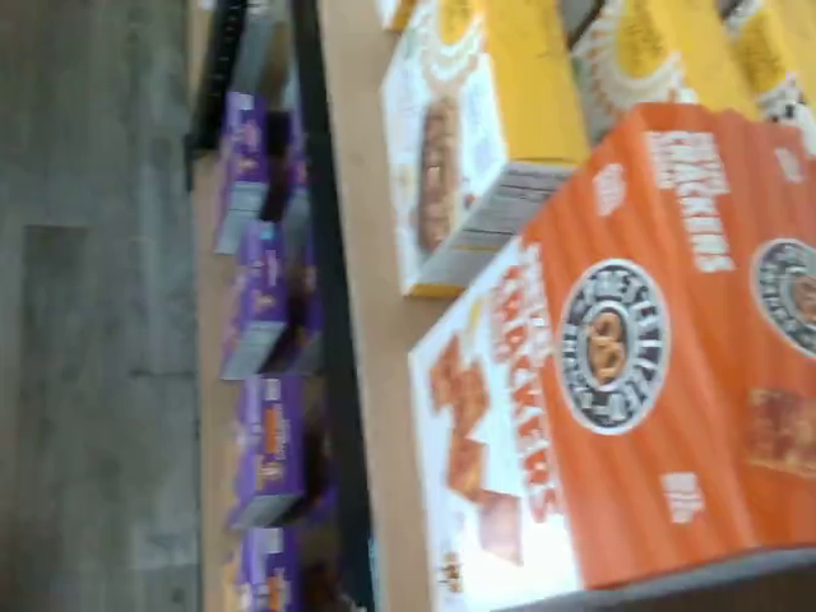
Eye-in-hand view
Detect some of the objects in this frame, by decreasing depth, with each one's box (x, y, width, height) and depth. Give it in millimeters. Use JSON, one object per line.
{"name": "purple snack box", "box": [214, 92, 56, 162], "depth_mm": 969}
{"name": "purple snack box", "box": [222, 221, 65, 159], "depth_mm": 902}
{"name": "purple snack box", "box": [229, 375, 76, 154], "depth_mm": 824}
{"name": "purple snack box", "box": [236, 528, 66, 84], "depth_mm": 781}
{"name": "yellow snack box", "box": [572, 0, 185, 142], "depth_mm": 436}
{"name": "yellow snack box", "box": [381, 0, 207, 297], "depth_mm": 349}
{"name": "orange cracker box", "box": [411, 105, 405, 506], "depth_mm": 237}

